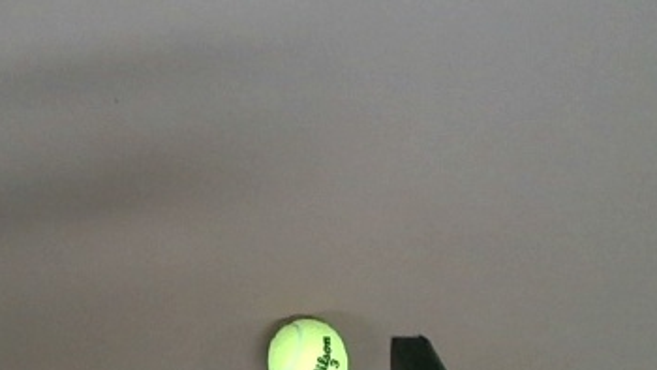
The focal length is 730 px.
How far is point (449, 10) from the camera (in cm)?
59.7
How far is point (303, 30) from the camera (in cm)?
60.1
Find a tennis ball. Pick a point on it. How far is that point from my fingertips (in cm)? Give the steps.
Where the fingertips would meet: at (178, 350), depth ≈ 16.4 cm
Tennis ball: at (308, 361), depth ≈ 60.0 cm
Forward = object depth - fingertip depth = 60.0 - 16.4 = 43.6 cm
Right of the fingertips ≈ 7.9 cm
Down from the fingertips ≈ 16.8 cm
Total distance = sqrt(forward^2 + right^2 + down^2) = sqrt(43.6^2 + 7.9^2 + 16.8^2) = 47.4 cm
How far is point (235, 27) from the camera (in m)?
0.601
